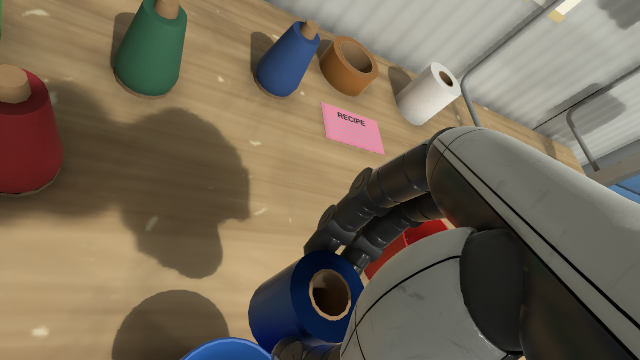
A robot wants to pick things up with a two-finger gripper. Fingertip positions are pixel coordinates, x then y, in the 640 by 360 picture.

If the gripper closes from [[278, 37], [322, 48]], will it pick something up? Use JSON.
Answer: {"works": true}

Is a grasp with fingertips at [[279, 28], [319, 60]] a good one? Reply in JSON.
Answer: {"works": true}

